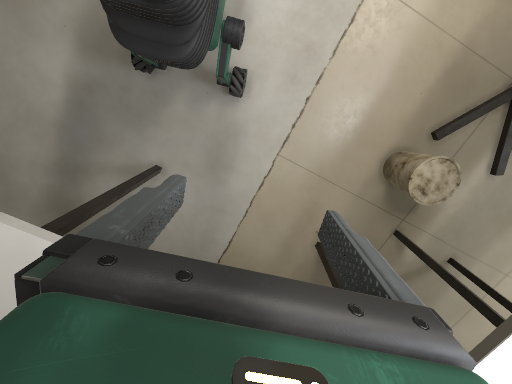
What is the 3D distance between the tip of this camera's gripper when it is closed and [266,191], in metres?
1.08

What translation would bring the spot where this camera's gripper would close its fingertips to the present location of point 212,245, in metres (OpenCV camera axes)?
(-0.252, 0.299, 1.183)

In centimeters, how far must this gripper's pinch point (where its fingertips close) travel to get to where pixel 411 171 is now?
103.0

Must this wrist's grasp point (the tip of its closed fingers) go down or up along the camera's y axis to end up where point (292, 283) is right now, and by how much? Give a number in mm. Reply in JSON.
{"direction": "down", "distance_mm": 16}

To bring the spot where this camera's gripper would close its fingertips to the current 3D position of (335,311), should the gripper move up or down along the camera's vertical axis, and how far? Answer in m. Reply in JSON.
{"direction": "down", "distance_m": 0.022}

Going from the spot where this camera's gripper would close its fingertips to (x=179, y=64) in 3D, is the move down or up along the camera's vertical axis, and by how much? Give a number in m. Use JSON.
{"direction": "up", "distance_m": 0.382}

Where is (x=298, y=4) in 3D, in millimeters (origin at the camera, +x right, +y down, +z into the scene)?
(179, -788, 989)

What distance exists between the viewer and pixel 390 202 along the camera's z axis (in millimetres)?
1281

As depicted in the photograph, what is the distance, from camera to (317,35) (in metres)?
1.02

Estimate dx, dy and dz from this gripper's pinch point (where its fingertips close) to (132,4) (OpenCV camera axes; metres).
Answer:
(-0.257, -0.403, 0.305)

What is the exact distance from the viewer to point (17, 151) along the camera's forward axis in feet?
3.91

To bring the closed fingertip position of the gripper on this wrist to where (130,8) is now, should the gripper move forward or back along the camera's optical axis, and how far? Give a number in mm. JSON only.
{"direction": "forward", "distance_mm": 330}

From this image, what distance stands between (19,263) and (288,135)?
1.03 meters

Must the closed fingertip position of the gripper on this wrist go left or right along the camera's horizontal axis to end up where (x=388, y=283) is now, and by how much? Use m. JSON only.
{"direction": "right", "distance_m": 0.060}

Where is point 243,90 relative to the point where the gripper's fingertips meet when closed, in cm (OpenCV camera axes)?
(-5.5, -46.6, 86.6)

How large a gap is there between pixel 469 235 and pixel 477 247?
0.11m

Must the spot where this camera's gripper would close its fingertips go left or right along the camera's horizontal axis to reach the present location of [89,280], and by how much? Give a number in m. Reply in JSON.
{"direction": "left", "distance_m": 0.039}

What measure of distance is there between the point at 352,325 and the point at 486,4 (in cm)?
155.7

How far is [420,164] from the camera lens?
37.41 inches

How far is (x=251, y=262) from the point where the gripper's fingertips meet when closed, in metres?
1.29
